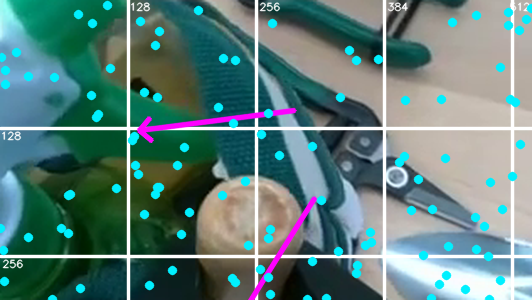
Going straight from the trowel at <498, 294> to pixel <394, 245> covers 44 mm.
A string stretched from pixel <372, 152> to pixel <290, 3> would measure 92 mm.
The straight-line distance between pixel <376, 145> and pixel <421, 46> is 52 mm.
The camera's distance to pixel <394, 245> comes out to 246 mm.
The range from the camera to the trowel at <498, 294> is 230 mm.
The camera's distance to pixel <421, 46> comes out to 268 mm.
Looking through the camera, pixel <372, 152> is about 259 mm away.
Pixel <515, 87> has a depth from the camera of 267 mm.
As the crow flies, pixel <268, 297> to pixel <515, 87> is 212 mm.
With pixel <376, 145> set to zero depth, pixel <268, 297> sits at -164 mm.
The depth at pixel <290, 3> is 294 mm.
